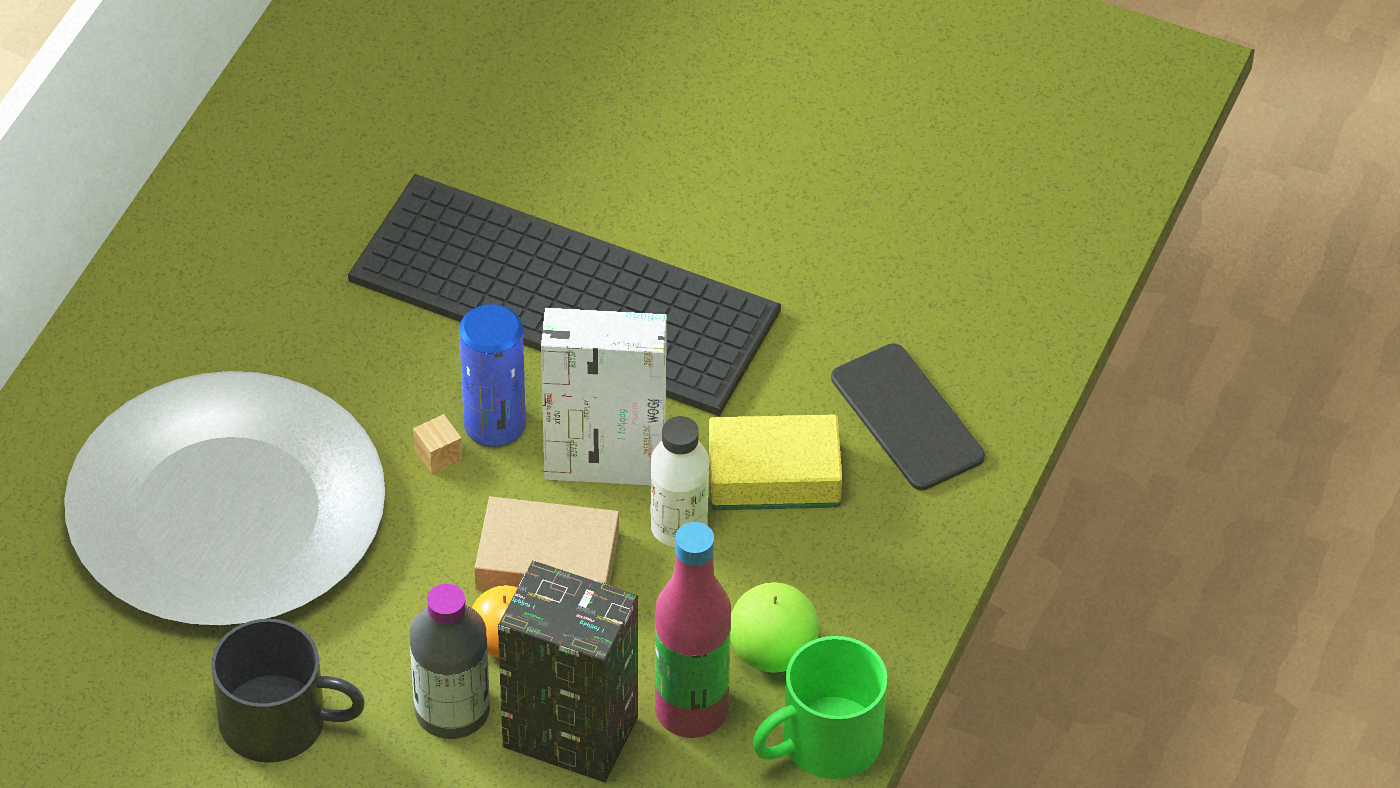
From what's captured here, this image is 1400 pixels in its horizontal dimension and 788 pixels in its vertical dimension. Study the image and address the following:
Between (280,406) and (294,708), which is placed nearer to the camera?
(294,708)

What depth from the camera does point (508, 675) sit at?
11.439 ft

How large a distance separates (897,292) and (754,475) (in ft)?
0.890

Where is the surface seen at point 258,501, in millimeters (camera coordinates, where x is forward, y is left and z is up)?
(3720, 372, -91)

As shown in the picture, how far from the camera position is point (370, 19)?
4077mm

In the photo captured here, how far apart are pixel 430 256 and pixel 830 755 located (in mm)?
638

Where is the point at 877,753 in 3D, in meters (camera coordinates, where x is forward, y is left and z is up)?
(3.565, -0.144, -0.291)

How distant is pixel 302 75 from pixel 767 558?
68.9cm

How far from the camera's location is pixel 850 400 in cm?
379.2

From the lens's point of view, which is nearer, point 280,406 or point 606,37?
point 280,406

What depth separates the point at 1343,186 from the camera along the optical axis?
4.793 m

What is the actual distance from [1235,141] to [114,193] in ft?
4.771

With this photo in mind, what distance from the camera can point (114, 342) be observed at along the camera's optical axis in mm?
3831

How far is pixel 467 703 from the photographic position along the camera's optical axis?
3543 mm

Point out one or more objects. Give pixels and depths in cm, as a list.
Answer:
- box [569, 670]: 344.7 cm

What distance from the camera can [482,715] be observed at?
140.70 inches

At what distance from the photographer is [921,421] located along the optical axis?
377.7 cm

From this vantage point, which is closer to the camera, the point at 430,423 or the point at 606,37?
the point at 430,423
